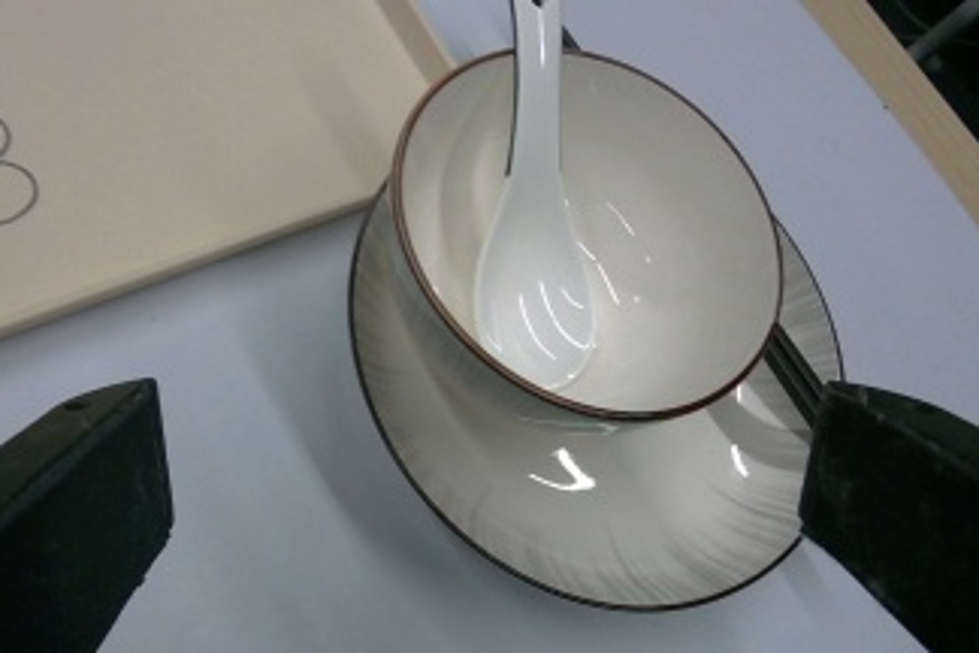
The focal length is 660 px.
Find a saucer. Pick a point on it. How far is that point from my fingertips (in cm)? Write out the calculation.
Where the fingertips would meet: at (479, 412), depth: about 11.2 cm
Saucer: at (636, 512), depth: about 22.3 cm
Forward = object depth - fingertip depth = 22.3 - 11.2 = 11.1 cm
Right of the fingertips: about 6.3 cm
Down from the fingertips: about 4.2 cm
Total distance = sqrt(forward^2 + right^2 + down^2) = sqrt(11.1^2 + 6.3^2 + 4.2^2) = 13.4 cm
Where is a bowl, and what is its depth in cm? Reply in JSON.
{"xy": [672, 216], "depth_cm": 21.7}
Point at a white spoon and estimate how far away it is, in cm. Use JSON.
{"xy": [533, 309], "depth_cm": 21.1}
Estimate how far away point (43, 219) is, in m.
0.211
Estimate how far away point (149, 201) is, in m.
0.222
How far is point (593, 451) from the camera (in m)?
0.228
